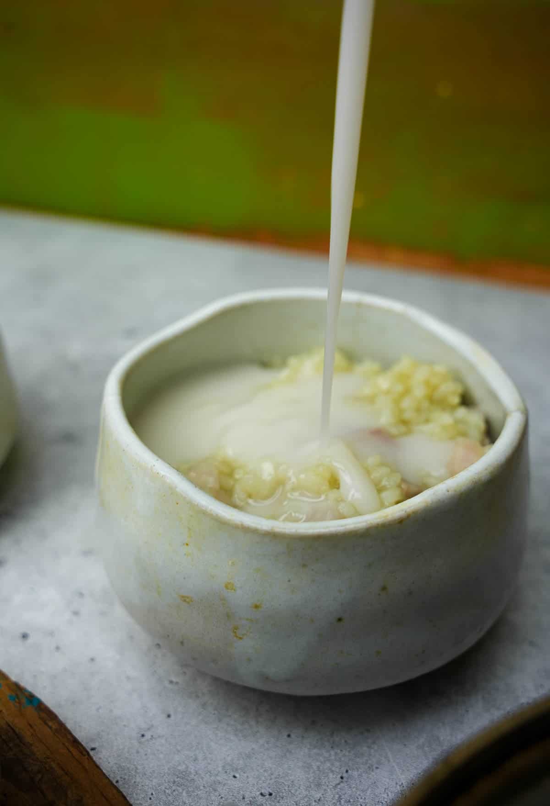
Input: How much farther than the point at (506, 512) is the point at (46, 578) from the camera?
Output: approximately 6.5 cm
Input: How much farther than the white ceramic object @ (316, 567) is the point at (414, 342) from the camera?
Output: approximately 9.8 cm
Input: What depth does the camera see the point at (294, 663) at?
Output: approximately 34.5 cm
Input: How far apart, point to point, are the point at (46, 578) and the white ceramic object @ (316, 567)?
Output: approximately 12.6 cm
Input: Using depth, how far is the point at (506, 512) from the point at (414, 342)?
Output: approximately 9.2 cm
